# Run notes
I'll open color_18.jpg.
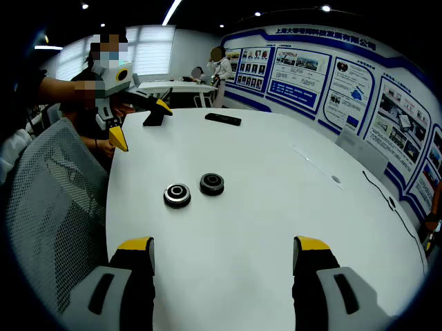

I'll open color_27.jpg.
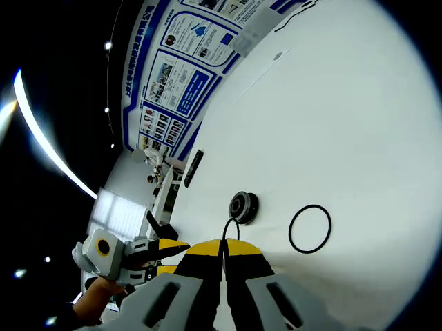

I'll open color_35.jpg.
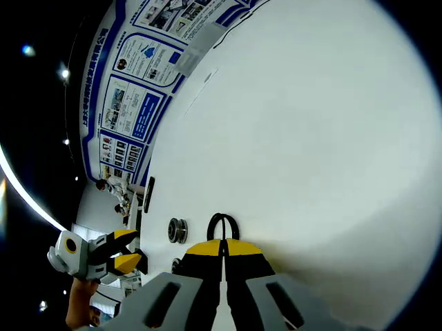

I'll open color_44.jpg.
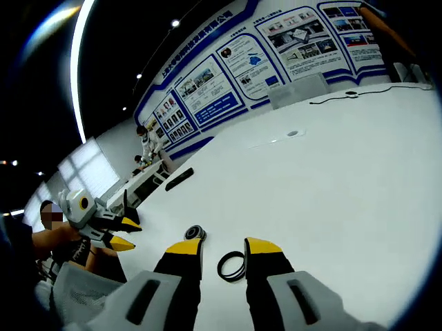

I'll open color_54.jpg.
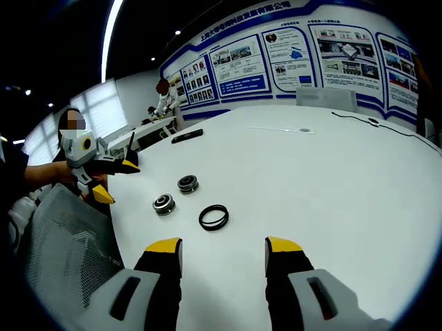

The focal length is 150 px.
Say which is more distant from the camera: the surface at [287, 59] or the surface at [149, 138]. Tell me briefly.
Looks like the surface at [149, 138].

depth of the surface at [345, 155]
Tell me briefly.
Depth: 26.5 cm.

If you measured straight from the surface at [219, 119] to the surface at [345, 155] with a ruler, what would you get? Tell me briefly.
Just about 75.8 cm.

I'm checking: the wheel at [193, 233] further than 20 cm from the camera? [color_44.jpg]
yes

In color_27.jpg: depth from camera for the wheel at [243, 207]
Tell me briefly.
Approximately 17.6 cm.

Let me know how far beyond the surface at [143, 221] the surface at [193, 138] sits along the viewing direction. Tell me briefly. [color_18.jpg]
Approximately 23.7 cm.

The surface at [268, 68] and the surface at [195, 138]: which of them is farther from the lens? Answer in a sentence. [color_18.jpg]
That's the surface at [268, 68].

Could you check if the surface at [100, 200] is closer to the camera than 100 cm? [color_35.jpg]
no

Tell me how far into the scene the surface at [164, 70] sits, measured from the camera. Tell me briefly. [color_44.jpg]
Roughly 236.9 cm.

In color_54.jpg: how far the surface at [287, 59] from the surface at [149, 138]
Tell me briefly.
approx 265.2 cm

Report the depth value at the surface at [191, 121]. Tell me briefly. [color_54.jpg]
About 388.0 cm.

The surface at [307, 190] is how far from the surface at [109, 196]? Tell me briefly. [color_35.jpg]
Just about 480.6 cm.

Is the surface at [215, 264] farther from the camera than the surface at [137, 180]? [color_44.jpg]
no

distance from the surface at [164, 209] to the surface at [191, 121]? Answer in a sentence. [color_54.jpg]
It comes to 400.8 cm.

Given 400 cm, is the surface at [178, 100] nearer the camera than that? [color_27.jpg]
yes

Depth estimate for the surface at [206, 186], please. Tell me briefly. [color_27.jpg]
Roughly 38.4 cm.

